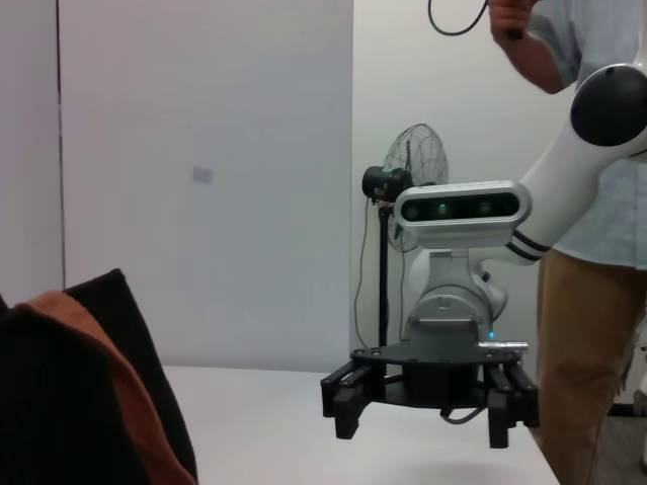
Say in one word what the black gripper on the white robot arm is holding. Nothing
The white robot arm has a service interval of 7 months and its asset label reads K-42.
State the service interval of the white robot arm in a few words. 7 months
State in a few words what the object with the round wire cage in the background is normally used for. Moving air to cool people
From the camera, how far is the spot at (439,65) (m)? Roughly is fine. Reply in plain English. About 2.4 m from the camera.
The standing fan seen at (414,171) and the spot at (377,138): distance (m)? Roughly is fine. Reply in plain English. Somewhere around 0.2 m.
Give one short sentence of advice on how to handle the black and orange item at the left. Grasp it gently by an edge and lift it slowly.
